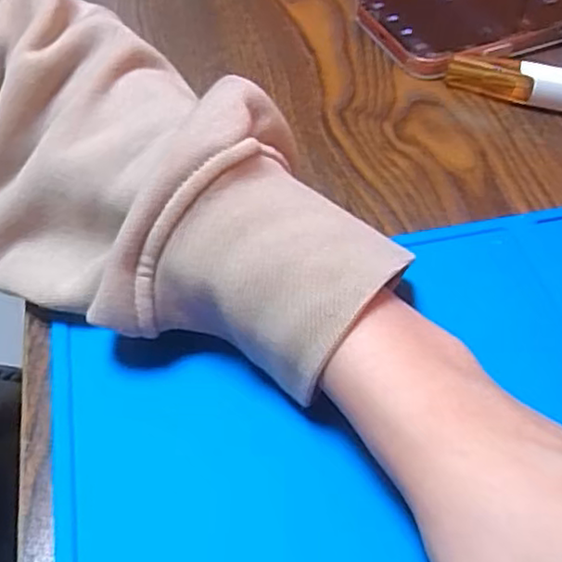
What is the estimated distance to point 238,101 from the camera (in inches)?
8.35

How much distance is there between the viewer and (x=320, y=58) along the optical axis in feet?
1.19

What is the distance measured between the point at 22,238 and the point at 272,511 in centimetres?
13.3

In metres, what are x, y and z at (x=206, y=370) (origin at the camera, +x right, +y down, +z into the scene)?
(-0.026, 0.031, 0.235)

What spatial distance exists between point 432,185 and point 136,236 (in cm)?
15.2

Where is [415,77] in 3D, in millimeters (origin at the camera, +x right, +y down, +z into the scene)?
(73, -110, 350)

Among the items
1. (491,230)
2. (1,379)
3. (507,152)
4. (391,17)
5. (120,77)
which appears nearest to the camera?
(120,77)

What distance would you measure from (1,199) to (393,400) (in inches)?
6.31

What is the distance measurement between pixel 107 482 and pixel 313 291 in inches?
3.51

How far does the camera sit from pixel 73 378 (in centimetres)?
23.5

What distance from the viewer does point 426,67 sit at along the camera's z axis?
348mm

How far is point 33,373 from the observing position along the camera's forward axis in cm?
23.7

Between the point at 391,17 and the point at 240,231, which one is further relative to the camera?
the point at 391,17

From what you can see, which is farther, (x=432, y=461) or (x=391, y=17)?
(x=391, y=17)

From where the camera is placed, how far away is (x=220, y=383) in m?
0.23

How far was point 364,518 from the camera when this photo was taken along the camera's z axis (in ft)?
0.66

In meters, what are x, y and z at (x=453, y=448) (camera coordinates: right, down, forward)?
(0.046, 0.045, 0.174)

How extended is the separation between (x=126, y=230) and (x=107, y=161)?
0.129 ft

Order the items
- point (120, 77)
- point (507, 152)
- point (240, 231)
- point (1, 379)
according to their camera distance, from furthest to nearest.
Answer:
point (1, 379)
point (507, 152)
point (120, 77)
point (240, 231)

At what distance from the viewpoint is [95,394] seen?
0.23 metres

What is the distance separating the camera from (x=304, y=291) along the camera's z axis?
0.20m

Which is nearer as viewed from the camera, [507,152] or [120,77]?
[120,77]

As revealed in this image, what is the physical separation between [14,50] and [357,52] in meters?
0.19
